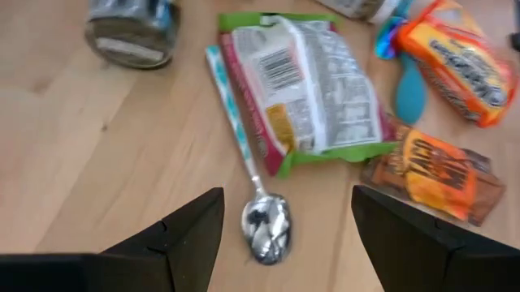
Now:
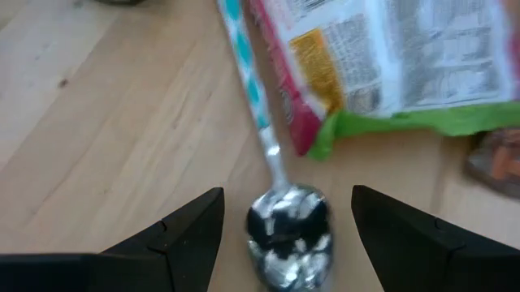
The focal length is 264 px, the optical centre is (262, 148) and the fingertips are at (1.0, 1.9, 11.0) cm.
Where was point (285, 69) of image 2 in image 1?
[262, 125]
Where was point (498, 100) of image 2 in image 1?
[375, 141]
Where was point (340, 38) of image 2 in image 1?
[294, 109]
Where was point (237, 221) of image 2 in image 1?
[233, 217]
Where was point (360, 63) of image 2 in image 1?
[304, 124]
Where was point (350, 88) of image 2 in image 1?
[299, 138]
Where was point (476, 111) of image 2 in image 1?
[364, 147]
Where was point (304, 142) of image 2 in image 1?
[274, 168]
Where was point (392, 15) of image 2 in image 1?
[320, 96]
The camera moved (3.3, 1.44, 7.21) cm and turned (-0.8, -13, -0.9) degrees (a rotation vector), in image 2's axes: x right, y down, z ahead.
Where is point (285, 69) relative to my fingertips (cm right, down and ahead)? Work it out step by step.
In image 1: (262, 125)
Lens distortion: small
Without the rotation = (262, 125) rotated by (0.8, 13, 0.9) degrees = (323, 121)
Disparity in y = 121 - 69 = 52 px
Pixels from centre = 121 - 148 = -27 px
Depth = (focal length * move down - pixels from centre * move ahead) / disparity = (264 * 1.44 - (-27) * 7.21) / 52 = (380.16 - (-194.67)) / 52 = 574.83 / 52 = 11.1 cm
Right of the camera = (x - centre x) * depth / focal length = (285 - 262) * 11.1 / 264 = 1.0 cm
Down from the camera = (y - centre y) * depth / focal length = (69 - 148) * 11.1 / 264 = -3.3 cm
Offset = (right, down, depth) - fingertips = (1.0, -3.3, 11.1) - (1.0, 1.9, 11.0) = (0.0, -5.2, 0.1) cm
If I closed now, would that point be between the fingertips? no
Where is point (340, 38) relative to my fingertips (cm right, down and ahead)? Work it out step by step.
In image 1: (294, 109)
Lens distortion: small
Without the rotation = (294, 109) rotated by (0.8, 13, 0.9) degrees = (358, 104)
Disparity in y = 104 - 38 = 66 px
Pixels from centre = 104 - 148 = -44 px
Depth = (focal length * move down - pixels from centre * move ahead) / disparity = (264 * 1.44 - (-44) * 7.21) / 66 = (380.16 - (-317.24)) / 66 = 697.4 / 66 = 10.6 cm
Right of the camera = (x - centre x) * depth / focal length = (340 - 262) * 10.6 / 264 = 3.1 cm
Down from the camera = (y - centre y) * depth / focal length = (38 - 148) * 10.6 / 264 = -4.4 cm
Offset = (right, down, depth) - fingertips = (3.1, -4.4, 10.6) - (1.0, 1.9, 11.0) = (2.1, -6.3, -0.4) cm
If I closed now, would that point be between the fingertips? no
